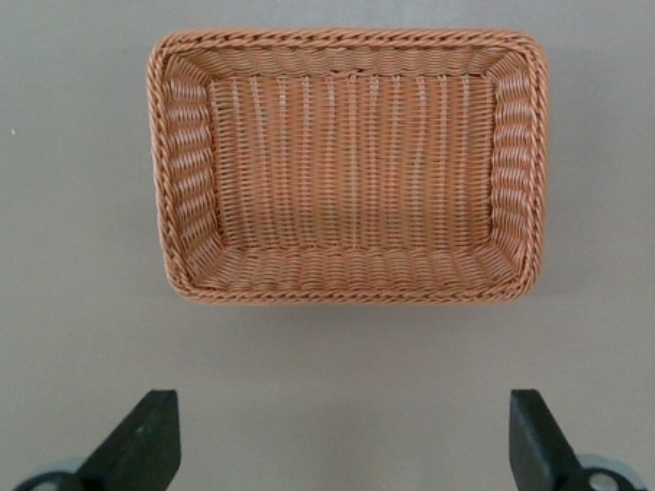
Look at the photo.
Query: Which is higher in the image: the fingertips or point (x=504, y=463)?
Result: the fingertips
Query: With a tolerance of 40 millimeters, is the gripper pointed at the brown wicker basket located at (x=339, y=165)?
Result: no
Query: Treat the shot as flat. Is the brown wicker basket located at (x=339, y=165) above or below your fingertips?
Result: above
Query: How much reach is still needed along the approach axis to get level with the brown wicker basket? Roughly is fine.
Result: 387 millimeters
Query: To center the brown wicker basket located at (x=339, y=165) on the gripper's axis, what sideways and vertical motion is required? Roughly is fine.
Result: 31 millimeters to the left / 52 millimeters up
